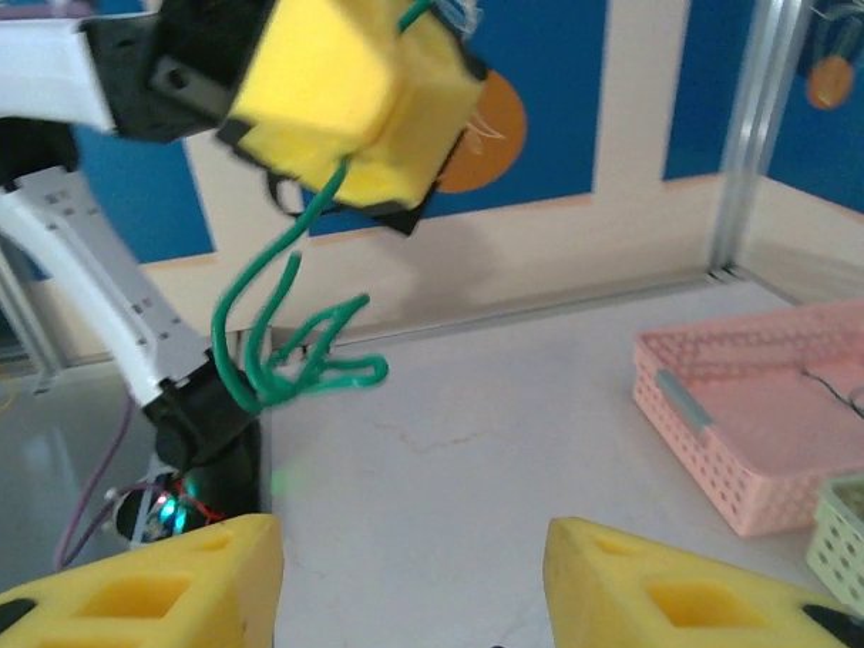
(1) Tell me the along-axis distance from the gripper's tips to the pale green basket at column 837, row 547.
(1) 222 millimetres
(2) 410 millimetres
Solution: 1
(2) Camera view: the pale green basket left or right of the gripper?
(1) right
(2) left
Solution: 1
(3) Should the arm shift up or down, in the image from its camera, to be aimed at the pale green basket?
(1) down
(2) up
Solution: 1
